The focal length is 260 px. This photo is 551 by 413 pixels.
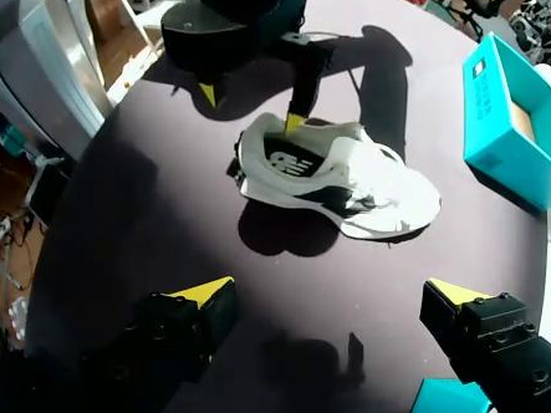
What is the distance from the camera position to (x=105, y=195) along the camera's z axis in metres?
0.345

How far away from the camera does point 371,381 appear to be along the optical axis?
29.4 centimetres

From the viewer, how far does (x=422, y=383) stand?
0.950 ft

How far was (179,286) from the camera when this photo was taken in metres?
0.320

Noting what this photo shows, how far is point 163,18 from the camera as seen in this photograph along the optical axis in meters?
0.114

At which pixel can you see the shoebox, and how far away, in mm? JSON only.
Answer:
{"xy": [518, 117], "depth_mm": 472}

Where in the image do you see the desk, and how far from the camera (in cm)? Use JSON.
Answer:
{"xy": [128, 218], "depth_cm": 33.9}

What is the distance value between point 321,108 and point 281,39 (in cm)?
26.8

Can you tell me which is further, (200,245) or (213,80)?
(200,245)

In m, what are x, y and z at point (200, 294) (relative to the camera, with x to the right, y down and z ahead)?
(-0.032, 0.036, 0.101)

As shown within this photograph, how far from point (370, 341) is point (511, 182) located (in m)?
0.437

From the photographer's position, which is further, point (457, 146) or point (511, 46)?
point (511, 46)

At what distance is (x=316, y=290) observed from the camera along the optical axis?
0.332 m

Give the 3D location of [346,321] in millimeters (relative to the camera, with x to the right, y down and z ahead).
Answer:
(89, 157, 321)

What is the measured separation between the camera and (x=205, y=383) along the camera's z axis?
0.934 ft

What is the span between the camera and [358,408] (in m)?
0.280

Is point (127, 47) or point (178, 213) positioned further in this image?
point (127, 47)

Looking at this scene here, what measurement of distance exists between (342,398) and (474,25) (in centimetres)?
346.2

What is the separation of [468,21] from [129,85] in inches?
136.43
